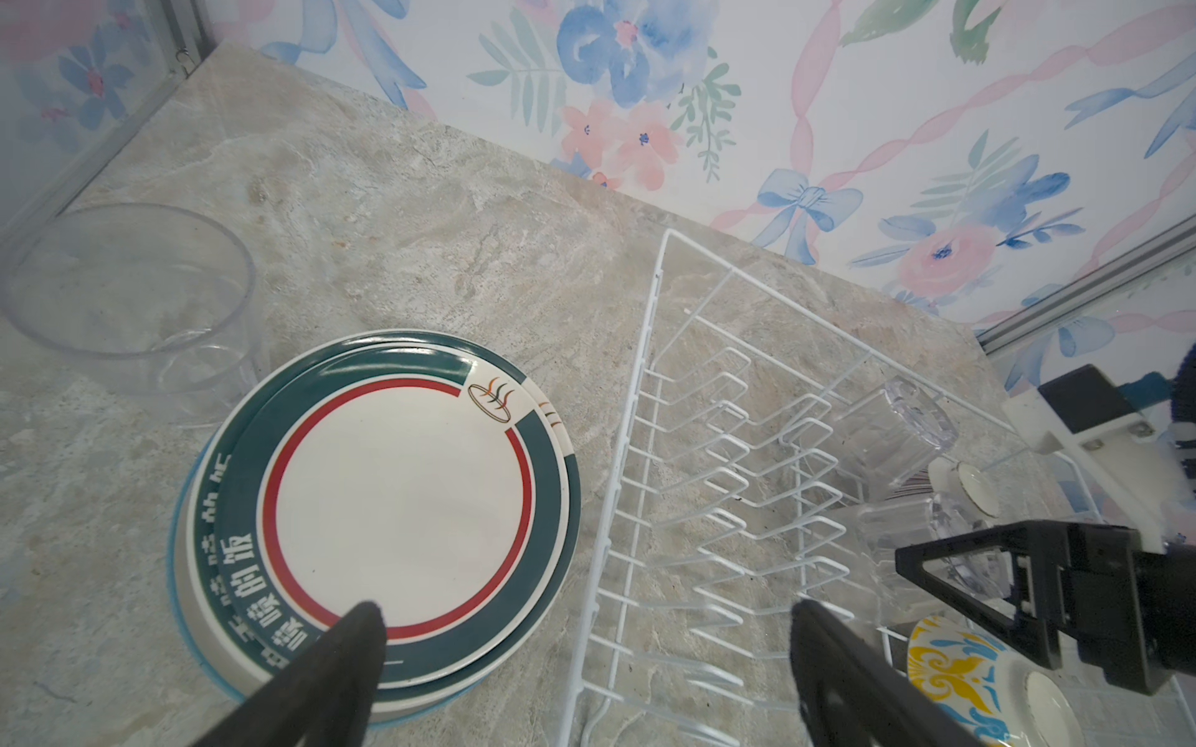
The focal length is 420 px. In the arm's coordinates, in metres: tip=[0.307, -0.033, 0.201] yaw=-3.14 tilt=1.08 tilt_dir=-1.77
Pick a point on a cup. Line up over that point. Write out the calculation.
Cup: pixel (168, 320)
Going straight down, the gripper lands at: (477, 655)
Gap right in the picture ≈ -0.213 m
Gap up in the picture ≈ 0.169 m
Picture right, in the arm's axes = (cos(yaw), sin(yaw)) = (cos(-3.14), sin(-3.14)) = (-1.000, -0.002)
Picture up, in the arm's axes = (-sin(yaw), cos(yaw)) = (0.002, -1.000)
Move = gap right × picture right + gap up × picture up = -0.213 × (-1.000, -0.002) + 0.169 × (0.002, -1.000) = (0.213, -0.169) m
Target = tip + move = (0.307, -0.033) + (0.213, -0.169) = (0.520, -0.202) m
Distance to move = √(0.213² + (-0.169)²) = 0.272 m
Lined up before moving (within 0.02 m)? 0.272 ≥ 0.02, so no
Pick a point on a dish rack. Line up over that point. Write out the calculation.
Dish rack: pixel (724, 538)
Going straight down, the gripper lands at: (477, 655)
Gap right in the picture ≈ 0.198 m
Gap up in the picture ≈ 0.082 m
Picture right, in the arm's axes = (cos(yaw), sin(yaw)) = (cos(-3.14), sin(-3.14)) = (-1.000, -0.002)
Picture up, in the arm's axes = (-sin(yaw), cos(yaw)) = (0.002, -1.000)
Move = gap right × picture right + gap up × picture up = 0.198 × (-1.000, -0.002) + 0.082 × (0.002, -1.000) = (-0.198, -0.082) m
Target = tip + move = (0.307, -0.033) + (-0.198, -0.082) = (0.109, -0.115) m
Distance to move = √((-0.198)² + (-0.082)²) = 0.214 m
Lined up before moving (within 0.02 m)? 0.214 ≥ 0.02, so no
